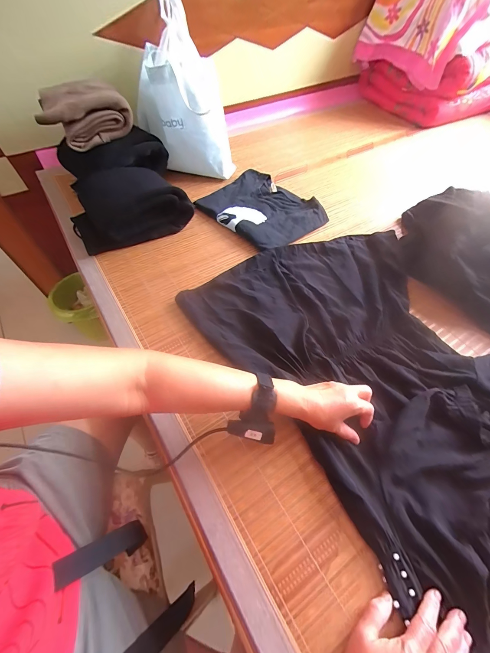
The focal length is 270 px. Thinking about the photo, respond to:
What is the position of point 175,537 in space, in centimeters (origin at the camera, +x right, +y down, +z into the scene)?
(-21.0, 63.9, 82.1)

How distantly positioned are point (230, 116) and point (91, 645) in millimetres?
1389

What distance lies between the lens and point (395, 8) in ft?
3.40

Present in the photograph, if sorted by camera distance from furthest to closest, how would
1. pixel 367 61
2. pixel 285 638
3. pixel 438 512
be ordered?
pixel 367 61
pixel 438 512
pixel 285 638

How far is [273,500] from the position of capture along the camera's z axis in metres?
0.40

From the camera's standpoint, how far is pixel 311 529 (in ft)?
1.24

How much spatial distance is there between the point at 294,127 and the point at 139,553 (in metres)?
1.38

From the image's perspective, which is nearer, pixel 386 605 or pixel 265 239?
pixel 386 605

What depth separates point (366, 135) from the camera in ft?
3.57

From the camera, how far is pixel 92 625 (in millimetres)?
366

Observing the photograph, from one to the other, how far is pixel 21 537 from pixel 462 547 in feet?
1.63

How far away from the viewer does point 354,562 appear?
360mm

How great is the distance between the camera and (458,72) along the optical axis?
3.257ft

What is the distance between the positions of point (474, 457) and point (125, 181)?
946 millimetres

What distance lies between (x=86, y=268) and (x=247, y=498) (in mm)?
588

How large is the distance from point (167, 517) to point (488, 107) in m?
2.05

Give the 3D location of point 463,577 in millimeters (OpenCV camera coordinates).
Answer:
(271, 311, 337)

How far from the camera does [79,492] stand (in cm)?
47.6

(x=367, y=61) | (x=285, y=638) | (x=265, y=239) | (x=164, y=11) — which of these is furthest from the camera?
(x=367, y=61)

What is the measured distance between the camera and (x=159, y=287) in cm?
62.0

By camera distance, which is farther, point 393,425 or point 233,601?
point 393,425

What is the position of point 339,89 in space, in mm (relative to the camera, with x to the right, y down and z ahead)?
(451, -1127, 1291)

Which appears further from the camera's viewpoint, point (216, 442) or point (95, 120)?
point (95, 120)
